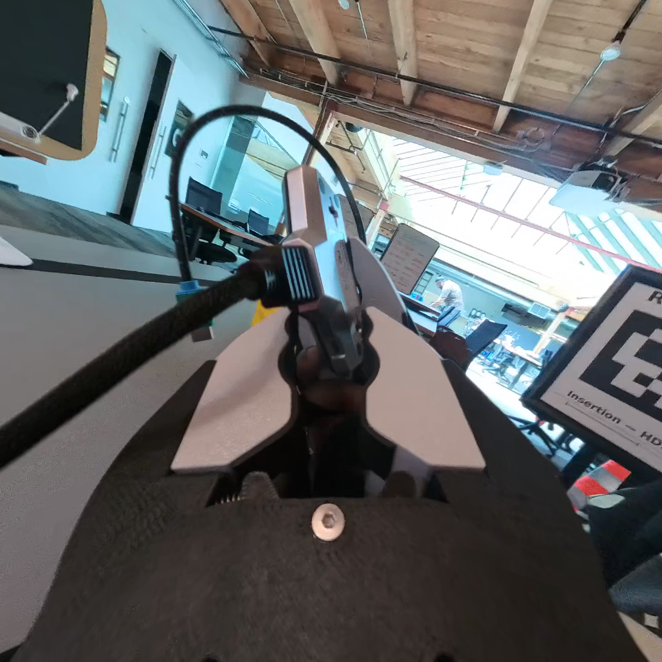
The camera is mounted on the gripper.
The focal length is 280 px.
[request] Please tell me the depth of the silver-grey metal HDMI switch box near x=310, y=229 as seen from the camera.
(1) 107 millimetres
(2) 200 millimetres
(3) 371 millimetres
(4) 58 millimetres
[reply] 1
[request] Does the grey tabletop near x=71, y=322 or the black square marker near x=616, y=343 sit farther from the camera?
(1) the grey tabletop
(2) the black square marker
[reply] 2
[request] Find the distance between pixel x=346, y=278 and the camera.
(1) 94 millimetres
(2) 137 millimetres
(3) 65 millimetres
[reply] 2
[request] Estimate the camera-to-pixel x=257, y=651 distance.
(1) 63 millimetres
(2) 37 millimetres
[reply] 2
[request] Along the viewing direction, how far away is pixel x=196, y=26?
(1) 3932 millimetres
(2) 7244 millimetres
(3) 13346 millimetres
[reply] 1
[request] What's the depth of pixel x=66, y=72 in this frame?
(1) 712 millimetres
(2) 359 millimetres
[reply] 2
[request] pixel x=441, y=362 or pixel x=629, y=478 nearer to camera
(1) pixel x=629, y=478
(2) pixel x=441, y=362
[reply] 2
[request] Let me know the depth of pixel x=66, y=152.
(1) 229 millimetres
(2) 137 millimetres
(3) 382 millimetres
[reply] 3
